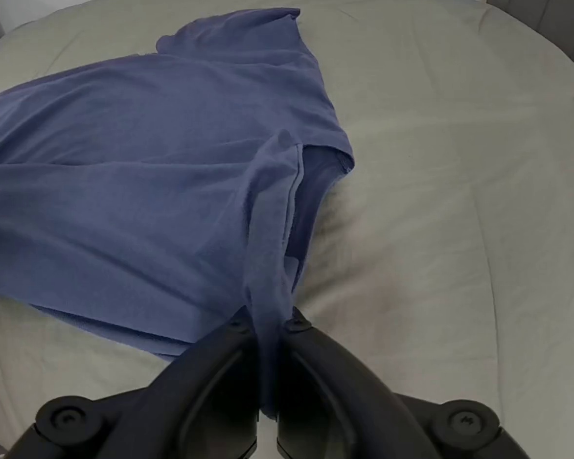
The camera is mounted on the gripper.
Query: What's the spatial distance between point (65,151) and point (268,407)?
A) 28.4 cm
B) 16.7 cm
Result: A) 28.4 cm
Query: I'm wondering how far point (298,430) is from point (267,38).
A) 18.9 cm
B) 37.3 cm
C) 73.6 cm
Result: B) 37.3 cm
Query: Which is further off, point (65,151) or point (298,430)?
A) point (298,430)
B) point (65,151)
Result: B) point (65,151)
